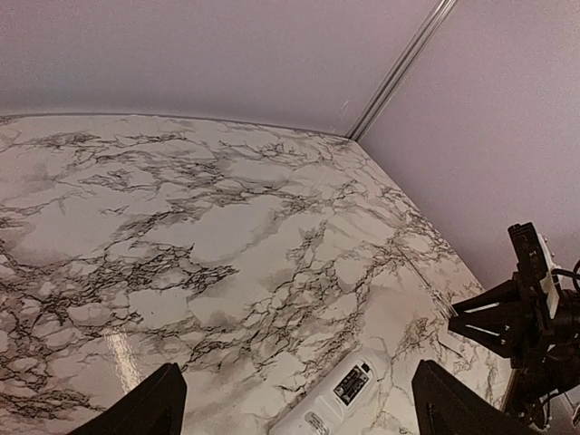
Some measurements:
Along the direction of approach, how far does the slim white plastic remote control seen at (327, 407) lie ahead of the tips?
89 millimeters.
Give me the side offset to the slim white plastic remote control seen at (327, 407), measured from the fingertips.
Right 27 millimeters.
